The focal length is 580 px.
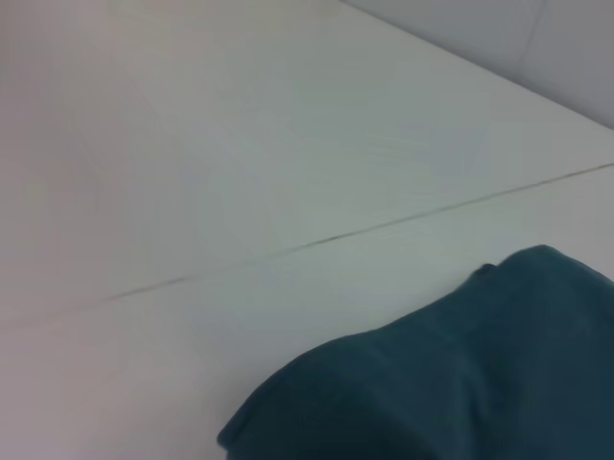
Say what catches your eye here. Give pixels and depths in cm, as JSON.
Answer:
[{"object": "shirt", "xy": [460, 384], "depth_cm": 28.7}]

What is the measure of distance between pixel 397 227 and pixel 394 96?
281 mm

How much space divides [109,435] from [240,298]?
0.343 ft

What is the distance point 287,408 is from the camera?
0.840 ft

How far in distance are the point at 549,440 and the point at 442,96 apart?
486 millimetres

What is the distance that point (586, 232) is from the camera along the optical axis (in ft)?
1.510

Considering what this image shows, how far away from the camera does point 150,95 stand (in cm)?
53.3

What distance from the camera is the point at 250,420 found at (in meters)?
0.252

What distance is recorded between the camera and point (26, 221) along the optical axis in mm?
346

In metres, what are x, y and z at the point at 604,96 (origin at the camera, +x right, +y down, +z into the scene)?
(0.363, -0.165, 0.703)

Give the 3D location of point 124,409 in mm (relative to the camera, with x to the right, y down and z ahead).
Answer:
(-75, 74, 250)

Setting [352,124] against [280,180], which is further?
[352,124]

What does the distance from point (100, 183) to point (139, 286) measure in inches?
4.35

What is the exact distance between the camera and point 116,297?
30.5cm

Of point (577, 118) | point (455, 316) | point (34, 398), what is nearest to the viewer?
point (34, 398)

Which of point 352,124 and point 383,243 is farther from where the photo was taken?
point 352,124

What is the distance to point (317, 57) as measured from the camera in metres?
0.722

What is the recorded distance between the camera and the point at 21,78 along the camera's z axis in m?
0.515
